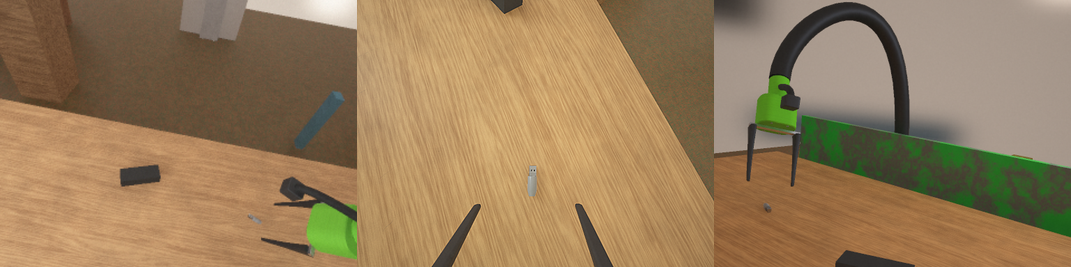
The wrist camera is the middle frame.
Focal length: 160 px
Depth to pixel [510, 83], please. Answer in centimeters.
21.7 cm
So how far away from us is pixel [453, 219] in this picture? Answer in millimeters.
164 mm
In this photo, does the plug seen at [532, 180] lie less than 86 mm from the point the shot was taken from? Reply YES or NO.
NO
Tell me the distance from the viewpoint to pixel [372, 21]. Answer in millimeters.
206 mm
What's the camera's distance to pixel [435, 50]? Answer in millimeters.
210 mm
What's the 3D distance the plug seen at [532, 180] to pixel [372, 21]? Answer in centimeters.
28.9 cm
